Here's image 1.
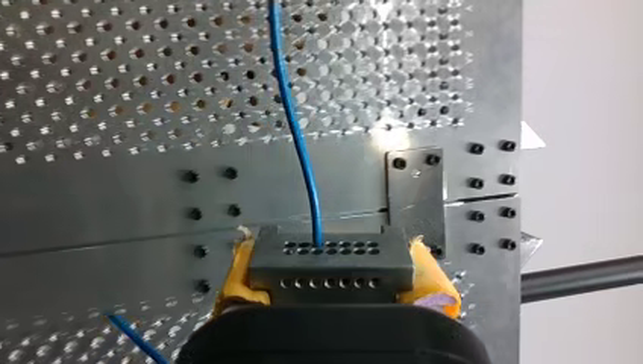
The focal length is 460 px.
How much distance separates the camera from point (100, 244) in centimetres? 35.7
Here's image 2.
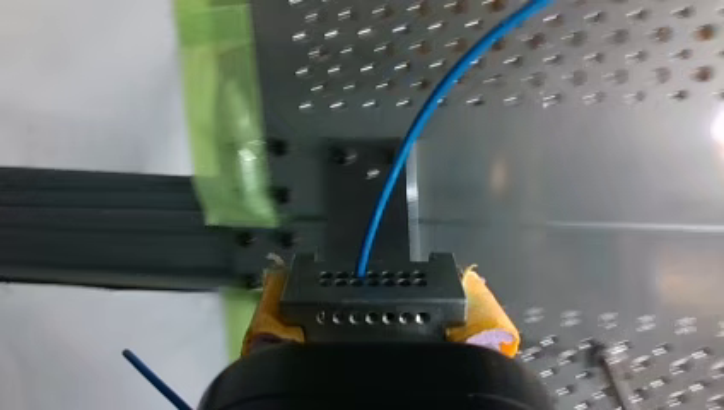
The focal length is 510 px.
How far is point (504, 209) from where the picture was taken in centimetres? 29.4
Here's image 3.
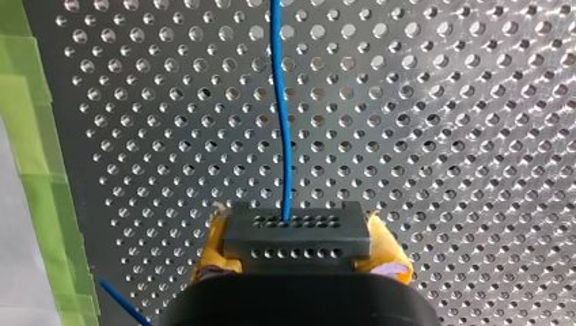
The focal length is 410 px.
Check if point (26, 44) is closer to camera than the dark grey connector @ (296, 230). no
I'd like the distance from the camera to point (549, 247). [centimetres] 33.1
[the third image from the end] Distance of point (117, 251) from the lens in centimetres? 35.8
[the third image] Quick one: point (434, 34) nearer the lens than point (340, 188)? yes
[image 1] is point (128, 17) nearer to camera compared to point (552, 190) yes
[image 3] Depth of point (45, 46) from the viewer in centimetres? 28.2
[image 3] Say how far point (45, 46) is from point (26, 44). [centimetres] 1.4
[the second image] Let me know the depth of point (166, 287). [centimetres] 36.7
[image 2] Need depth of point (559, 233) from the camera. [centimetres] 29.0
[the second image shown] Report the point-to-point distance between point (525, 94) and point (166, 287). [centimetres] 27.0
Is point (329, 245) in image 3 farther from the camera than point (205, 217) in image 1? no
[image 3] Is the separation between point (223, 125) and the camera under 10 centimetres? no
